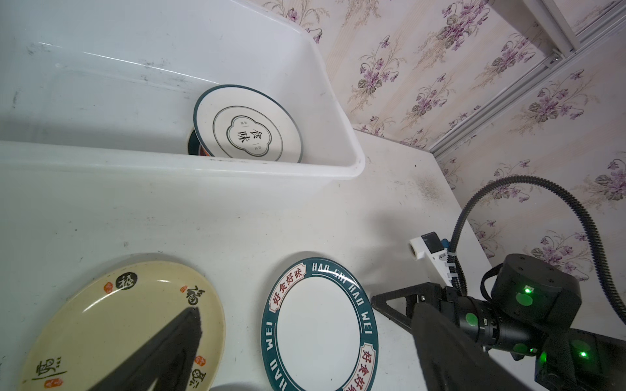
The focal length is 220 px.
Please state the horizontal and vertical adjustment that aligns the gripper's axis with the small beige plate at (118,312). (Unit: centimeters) left: 19 and down: 11
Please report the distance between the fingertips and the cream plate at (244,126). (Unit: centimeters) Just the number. 33
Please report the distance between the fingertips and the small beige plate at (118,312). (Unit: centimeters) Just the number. 23
